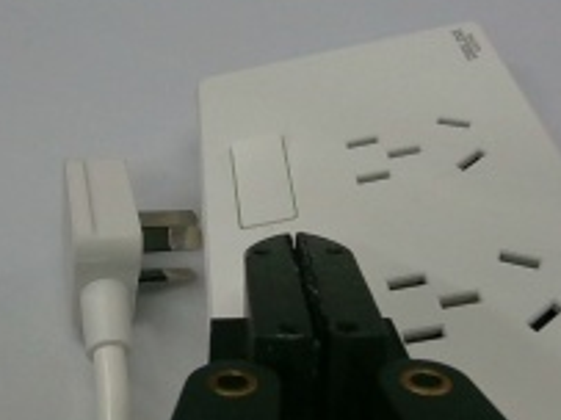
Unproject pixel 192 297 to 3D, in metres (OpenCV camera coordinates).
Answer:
(-0.024, 0.024, 0.161)

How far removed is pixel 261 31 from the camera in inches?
9.44

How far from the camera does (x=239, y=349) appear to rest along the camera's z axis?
0.083 meters

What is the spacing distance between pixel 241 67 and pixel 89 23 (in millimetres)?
86

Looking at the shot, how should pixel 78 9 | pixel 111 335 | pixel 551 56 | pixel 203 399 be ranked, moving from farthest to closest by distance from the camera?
pixel 78 9
pixel 551 56
pixel 111 335
pixel 203 399

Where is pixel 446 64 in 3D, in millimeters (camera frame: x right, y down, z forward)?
(45, -40, 170)

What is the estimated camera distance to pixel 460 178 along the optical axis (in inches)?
5.60

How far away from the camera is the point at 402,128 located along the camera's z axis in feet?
0.512

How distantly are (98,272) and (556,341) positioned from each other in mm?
97

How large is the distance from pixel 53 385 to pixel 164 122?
100 mm

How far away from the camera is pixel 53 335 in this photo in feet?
0.522

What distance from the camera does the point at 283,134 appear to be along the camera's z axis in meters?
0.162

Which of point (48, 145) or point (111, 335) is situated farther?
point (48, 145)

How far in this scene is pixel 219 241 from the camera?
140 mm

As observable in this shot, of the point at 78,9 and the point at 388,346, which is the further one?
the point at 78,9

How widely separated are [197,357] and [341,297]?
2.94 inches

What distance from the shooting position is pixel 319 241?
0.339 ft

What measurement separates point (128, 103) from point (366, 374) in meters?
0.174

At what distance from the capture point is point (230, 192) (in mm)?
151

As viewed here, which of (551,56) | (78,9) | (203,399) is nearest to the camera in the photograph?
(203,399)

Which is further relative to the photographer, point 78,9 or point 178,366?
point 78,9

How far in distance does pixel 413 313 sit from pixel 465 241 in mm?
21

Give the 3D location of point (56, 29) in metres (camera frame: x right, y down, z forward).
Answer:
(-0.101, -0.081, 0.269)
